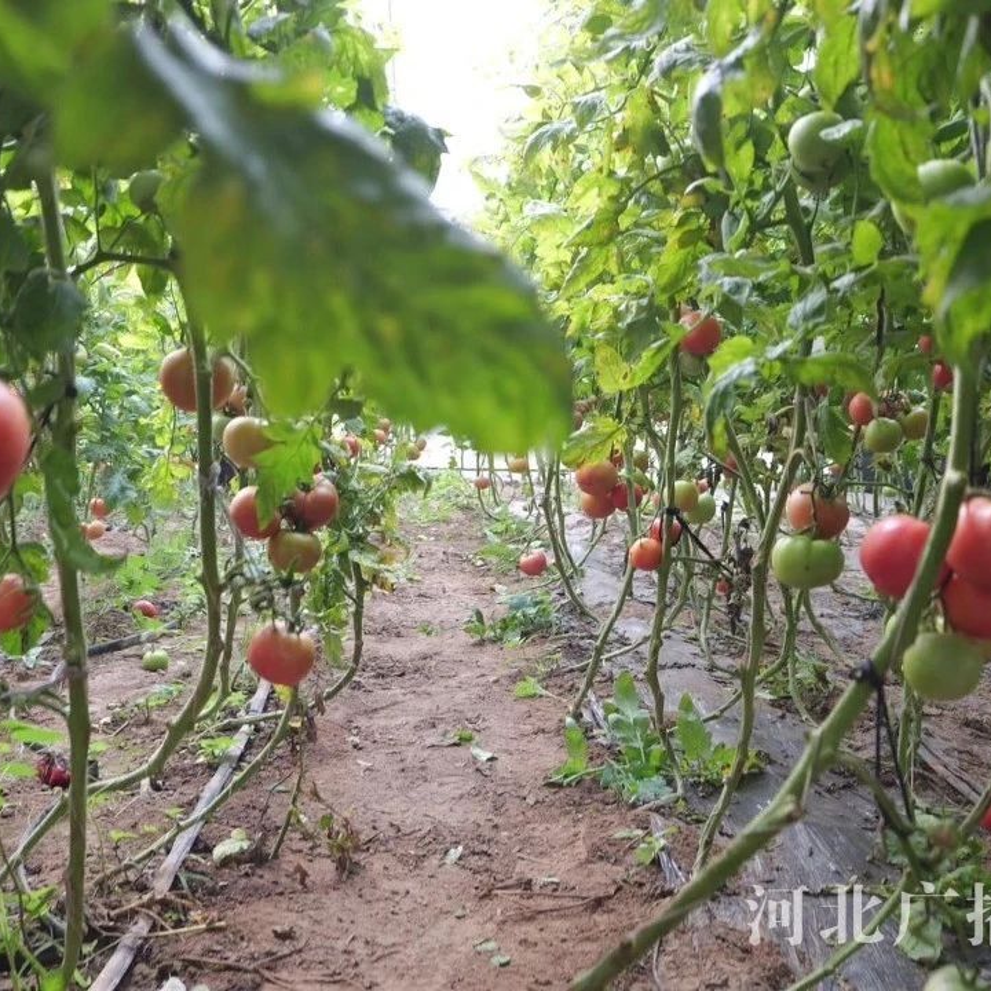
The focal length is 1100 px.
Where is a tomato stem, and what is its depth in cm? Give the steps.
Location: (73, 577)
Endpoints: (51, 168), (73, 972)
Span in pixels = √((73 − 51)² + (972 − 168)²) = 804 px
Actual span ≈ 59.8 cm
Depth = focal length × actual span ÷ span in pixels = 1100 × 59.8 ÷ 804 = 81.8 cm
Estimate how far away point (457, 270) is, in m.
0.279
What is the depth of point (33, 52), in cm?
28.2
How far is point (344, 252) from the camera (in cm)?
27.0
